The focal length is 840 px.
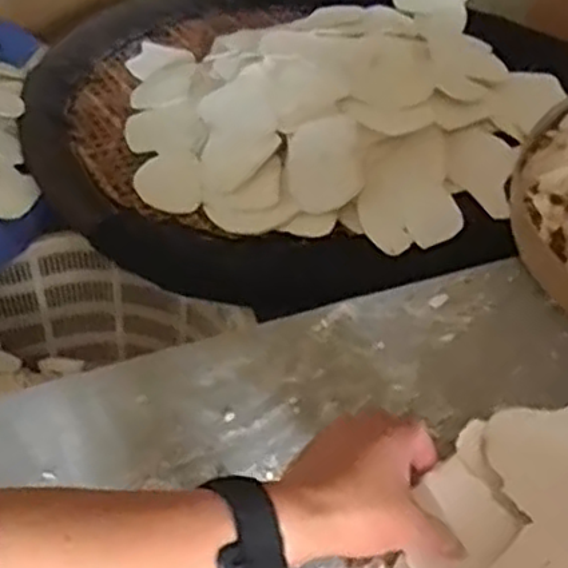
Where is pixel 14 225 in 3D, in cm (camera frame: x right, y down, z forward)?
(-38.2, -8.3, 116.9)

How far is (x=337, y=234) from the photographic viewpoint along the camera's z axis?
1.125m

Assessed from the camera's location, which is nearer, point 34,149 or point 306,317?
point 306,317

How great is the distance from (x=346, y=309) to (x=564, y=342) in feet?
0.526

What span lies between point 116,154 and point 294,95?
0.285 meters

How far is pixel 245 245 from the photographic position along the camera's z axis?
113.7cm

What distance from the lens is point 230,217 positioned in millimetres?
1148

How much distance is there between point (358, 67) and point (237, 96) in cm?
17.8

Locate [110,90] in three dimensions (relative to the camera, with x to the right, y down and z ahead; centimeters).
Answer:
(-28.8, -32.2, 138.3)

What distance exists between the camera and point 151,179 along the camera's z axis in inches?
47.27

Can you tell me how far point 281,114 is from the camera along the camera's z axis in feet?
3.794

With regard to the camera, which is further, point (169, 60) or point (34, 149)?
point (169, 60)

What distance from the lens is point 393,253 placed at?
43.98 inches

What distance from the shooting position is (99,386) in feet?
1.911

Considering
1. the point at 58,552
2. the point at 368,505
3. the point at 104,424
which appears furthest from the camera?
the point at 104,424

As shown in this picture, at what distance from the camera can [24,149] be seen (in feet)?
4.074

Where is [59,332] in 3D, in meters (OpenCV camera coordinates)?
(-0.326, 0.070, 1.203)

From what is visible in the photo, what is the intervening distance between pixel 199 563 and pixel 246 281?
789 mm

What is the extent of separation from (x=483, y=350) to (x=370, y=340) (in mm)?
83

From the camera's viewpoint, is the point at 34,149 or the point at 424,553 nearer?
the point at 424,553

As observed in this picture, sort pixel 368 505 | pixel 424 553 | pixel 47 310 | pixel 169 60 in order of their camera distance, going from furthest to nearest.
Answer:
pixel 169 60 → pixel 47 310 → pixel 424 553 → pixel 368 505

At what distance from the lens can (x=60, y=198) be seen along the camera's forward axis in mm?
1191

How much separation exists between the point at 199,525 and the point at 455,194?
2.855 feet
